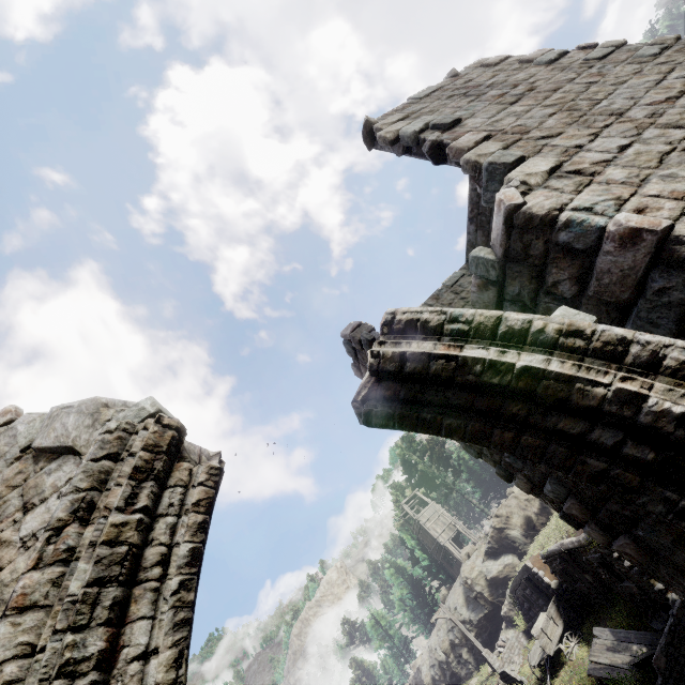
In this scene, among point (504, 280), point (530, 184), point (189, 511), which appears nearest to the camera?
point (189, 511)

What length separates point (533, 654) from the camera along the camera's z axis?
1605cm

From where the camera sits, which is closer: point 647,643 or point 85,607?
point 85,607

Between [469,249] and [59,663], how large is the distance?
12.2 metres

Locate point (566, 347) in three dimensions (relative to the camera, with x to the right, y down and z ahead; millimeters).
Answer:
(1381, 30, 2109)

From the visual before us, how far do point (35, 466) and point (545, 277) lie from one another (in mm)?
5005

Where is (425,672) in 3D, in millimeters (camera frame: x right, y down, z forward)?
(9127, 36333, 37688)

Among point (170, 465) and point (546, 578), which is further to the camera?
point (546, 578)

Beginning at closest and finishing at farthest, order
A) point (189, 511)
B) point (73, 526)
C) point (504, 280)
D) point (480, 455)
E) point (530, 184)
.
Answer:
point (73, 526) → point (189, 511) → point (530, 184) → point (504, 280) → point (480, 455)

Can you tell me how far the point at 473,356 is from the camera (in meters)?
2.21

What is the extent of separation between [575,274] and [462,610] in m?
36.3

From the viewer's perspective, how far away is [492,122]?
17.1ft

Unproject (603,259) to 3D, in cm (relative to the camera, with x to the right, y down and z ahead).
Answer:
(238, -76, 312)

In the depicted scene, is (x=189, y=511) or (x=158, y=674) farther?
(x=189, y=511)

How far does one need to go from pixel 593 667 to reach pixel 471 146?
1613 cm

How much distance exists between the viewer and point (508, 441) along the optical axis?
87.5 inches

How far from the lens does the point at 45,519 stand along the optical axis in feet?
7.61

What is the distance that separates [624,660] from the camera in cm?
1055

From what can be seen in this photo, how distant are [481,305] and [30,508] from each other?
4934 mm

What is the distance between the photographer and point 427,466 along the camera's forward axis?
46.7 meters

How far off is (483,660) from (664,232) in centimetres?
3835

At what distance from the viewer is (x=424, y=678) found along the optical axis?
3747 centimetres

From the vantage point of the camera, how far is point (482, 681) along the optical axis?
24.2 metres
